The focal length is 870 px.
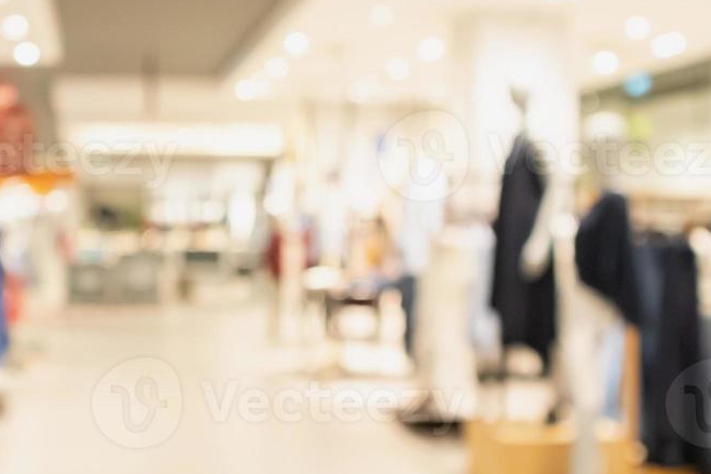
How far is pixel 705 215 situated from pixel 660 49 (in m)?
3.91

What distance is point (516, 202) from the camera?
14.9 ft

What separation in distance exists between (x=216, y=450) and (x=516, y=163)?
273 cm

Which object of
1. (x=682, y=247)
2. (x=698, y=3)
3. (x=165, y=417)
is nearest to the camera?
(x=682, y=247)

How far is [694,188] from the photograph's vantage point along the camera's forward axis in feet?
19.6

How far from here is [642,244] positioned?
5007mm

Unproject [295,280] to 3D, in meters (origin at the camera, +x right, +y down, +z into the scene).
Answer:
(-0.78, 0.52, 10.82)

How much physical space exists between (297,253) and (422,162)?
7.49 feet

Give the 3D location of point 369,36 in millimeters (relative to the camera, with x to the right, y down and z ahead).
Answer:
(124, -2189, 9557)

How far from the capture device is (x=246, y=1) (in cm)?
911

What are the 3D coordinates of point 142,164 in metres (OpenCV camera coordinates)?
(-4.94, -1.67, 19.69)

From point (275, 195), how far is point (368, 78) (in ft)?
7.13

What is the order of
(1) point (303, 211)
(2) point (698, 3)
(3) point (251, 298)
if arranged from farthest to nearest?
(3) point (251, 298), (1) point (303, 211), (2) point (698, 3)

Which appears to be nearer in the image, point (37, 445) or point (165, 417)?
point (37, 445)

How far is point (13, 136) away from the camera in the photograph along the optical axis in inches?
223

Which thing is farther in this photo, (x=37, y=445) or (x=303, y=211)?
(x=303, y=211)

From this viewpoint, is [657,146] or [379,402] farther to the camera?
[657,146]

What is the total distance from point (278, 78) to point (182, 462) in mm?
8074

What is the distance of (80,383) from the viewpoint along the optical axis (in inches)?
311

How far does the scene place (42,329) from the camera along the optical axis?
1188 centimetres

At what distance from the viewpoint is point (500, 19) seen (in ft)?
28.2

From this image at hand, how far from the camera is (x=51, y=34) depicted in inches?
382

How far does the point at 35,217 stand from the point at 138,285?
2875 millimetres
